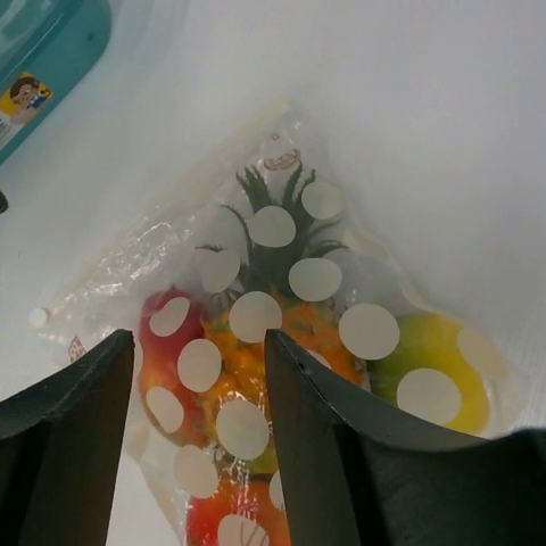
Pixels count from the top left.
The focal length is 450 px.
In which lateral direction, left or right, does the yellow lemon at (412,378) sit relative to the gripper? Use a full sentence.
To reach the yellow lemon at (412,378), the hand has to go right.
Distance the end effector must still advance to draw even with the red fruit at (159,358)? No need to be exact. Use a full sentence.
The red fruit at (159,358) lies ahead of the gripper tips, along the gripper axis, by 6 centimeters.
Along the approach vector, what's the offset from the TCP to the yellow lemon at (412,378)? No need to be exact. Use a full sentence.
Looking down the gripper's axis, the fingertips are behind the yellow lemon at (412,378) by 2 centimeters.
